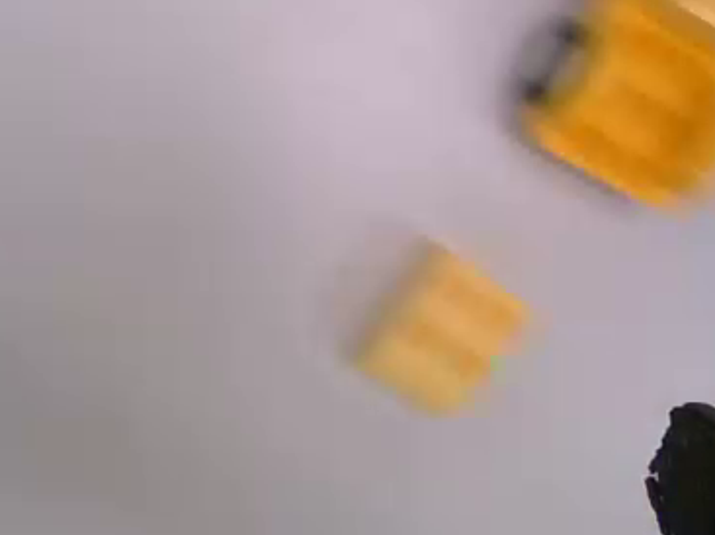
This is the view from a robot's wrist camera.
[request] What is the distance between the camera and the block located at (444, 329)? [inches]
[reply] Roughly 9.0 inches.
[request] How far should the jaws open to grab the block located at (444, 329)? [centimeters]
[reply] Roughly 4.1 centimeters.
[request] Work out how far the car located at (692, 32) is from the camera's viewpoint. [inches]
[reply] Roughly 8.5 inches.
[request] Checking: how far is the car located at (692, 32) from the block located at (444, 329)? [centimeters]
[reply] Roughly 11.1 centimeters.
